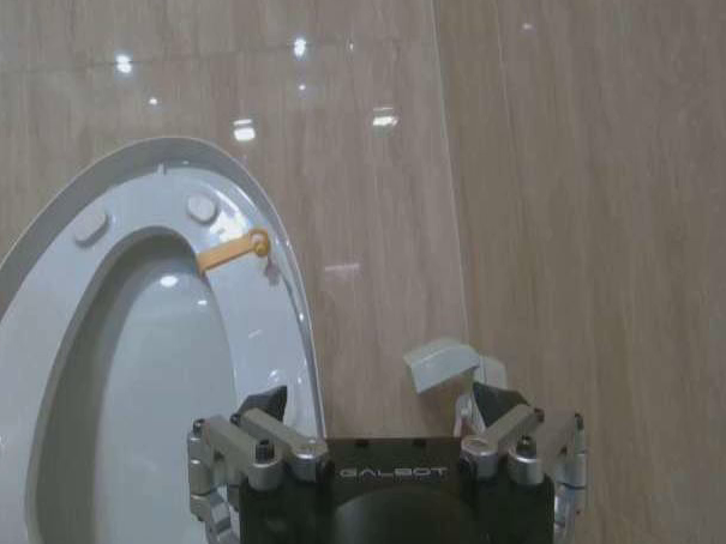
From where the picture was taken, the lid at (x=111, y=211) is about 47 cm away.
Ranking the spot at pixel (x=670, y=231) and the spot at pixel (x=473, y=162) by depth, the farther comes out as the spot at pixel (x=473, y=162).
In terms of distance to the camera, between the spot at pixel (x=154, y=424) and the spot at pixel (x=708, y=368) the larger belongs to the spot at pixel (x=154, y=424).
Comparing the spot at pixel (x=222, y=65) and the spot at pixel (x=111, y=188), the smaller distance from the camera belongs to the spot at pixel (x=111, y=188).
Seen from the camera, the spot at pixel (x=371, y=145) lies at a depth of 78 cm.
